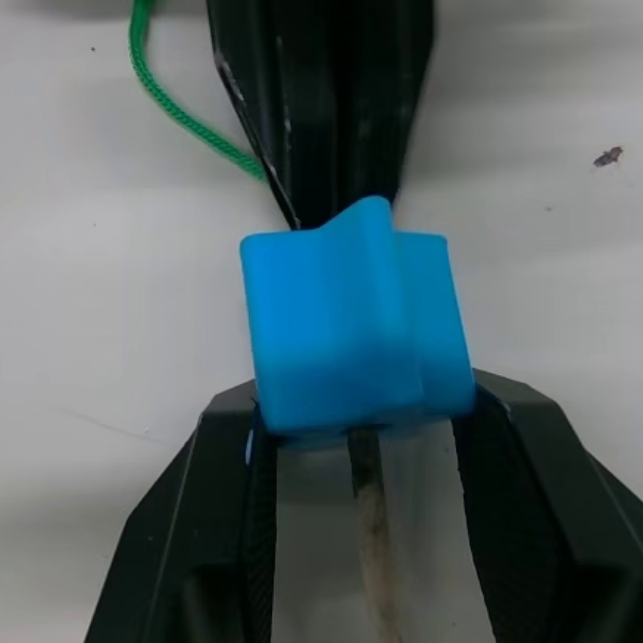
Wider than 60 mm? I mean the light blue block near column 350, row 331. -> no
